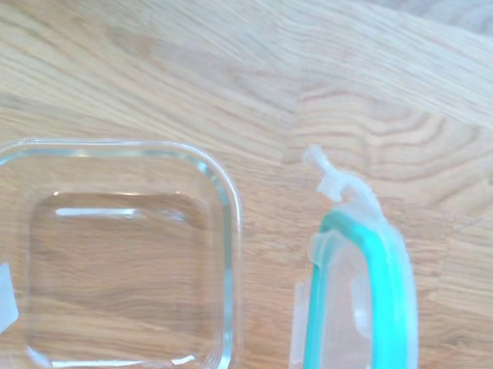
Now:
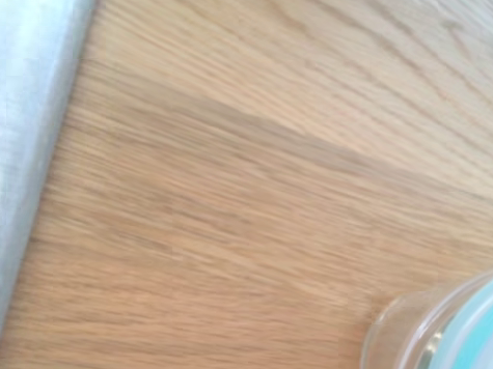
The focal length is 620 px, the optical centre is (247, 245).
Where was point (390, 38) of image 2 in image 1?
[36, 30]
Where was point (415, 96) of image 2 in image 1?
[55, 61]
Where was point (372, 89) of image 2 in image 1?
[26, 59]
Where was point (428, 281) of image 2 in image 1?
[70, 172]
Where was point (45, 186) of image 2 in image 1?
out of view
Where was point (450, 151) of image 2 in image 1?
[81, 93]
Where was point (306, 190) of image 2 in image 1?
out of view
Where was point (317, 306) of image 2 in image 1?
out of view
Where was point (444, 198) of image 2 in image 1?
[79, 121]
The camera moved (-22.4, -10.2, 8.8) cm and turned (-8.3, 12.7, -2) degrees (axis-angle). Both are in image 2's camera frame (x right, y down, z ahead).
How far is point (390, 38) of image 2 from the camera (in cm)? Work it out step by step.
Match in image 1: (36, 30)
Lens distortion: small
Without the rotation = (36, 30) rotated by (8.3, -12.7, 2) degrees = (-144, -121)
Parallax in x = -144 - 390 = -534 px
Pixels from centre = -144 - 247 = -391 px
Depth = (focal length * move right - pixels from centre * move ahead) / parallax = (620 * (-22.4) - (-391) * 8.8) / (-534) = (-13888 - (-3440.8)) / (-534) = -10447.2 / (-534) = 19.6 cm
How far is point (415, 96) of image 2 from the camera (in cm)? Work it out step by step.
Match in image 1: (55, 61)
Lens distortion: small
Without the rotation = (55, 61) rotated by (8.3, -12.7, 2) degrees = (-118, -79)
Parallax in x = -118 - 415 = -533 px
Pixels from centre = -118 - 247 = -365 px
Depth = (focal length * move right - pixels from centre * move ahead) / parallax = (620 * (-22.4) - (-365) * 8.8) / (-533) = (-13888 - (-3212)) / (-533) = -10676 / (-533) = 20.0 cm
